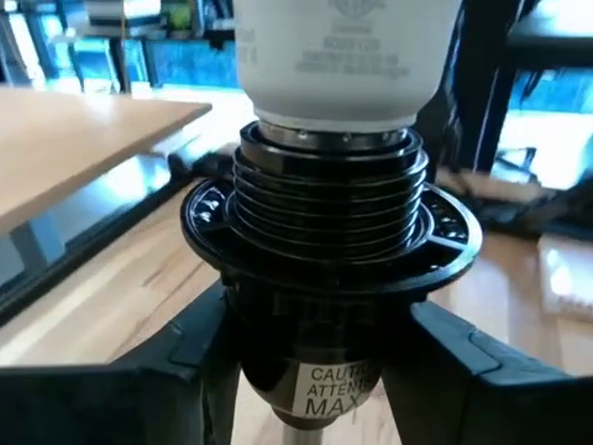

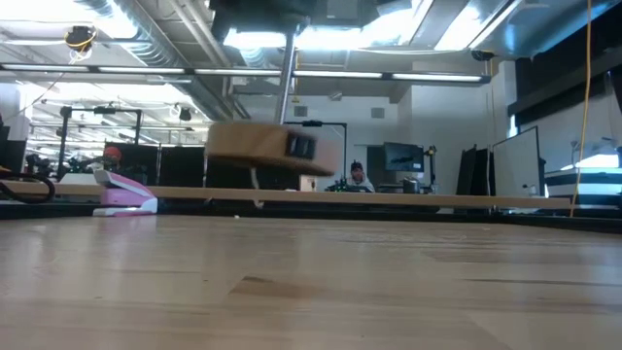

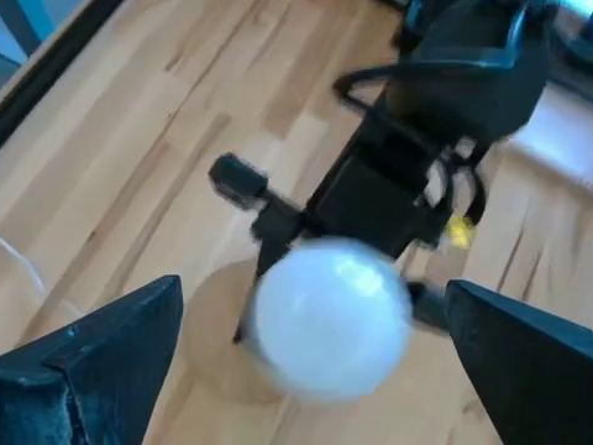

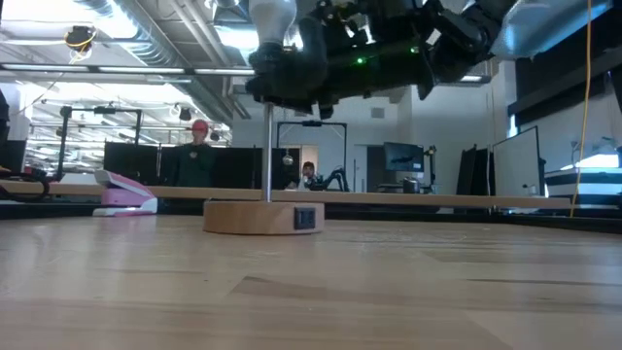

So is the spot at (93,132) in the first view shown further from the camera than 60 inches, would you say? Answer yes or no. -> no
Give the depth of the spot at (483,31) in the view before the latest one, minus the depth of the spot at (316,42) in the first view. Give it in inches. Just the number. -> 5.4
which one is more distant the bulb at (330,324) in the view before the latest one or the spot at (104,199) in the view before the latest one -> spot at (104,199) in the view before the latest one
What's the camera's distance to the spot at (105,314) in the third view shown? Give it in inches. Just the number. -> 3.1
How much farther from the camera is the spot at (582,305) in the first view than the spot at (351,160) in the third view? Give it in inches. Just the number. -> 9.4
